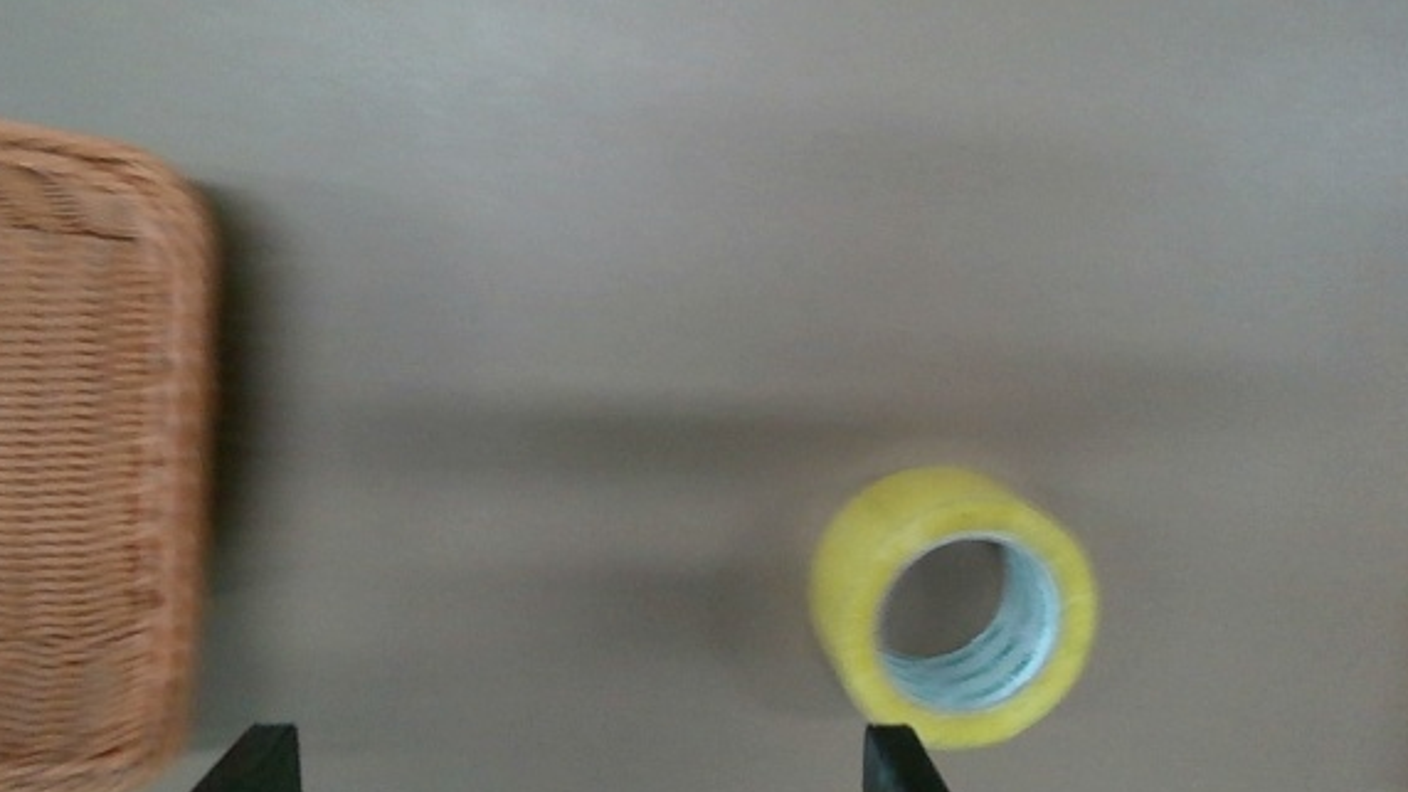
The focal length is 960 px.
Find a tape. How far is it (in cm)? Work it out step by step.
Pixel: (972, 694)
Endpoints: (824, 532), (1069, 689)
Span in the image = √((1069 - 824)² + (689 - 532)²) = 291 px
Real span ≈ 11.8 cm
Depth = focal length · real span / span in the image = 960 · 11.8 / 291 = 38.9 cm
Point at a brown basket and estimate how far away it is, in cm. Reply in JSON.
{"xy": [30, 267], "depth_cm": 37.1}
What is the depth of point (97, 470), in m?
0.387
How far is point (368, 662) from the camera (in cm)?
41.0
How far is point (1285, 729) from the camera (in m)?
0.451
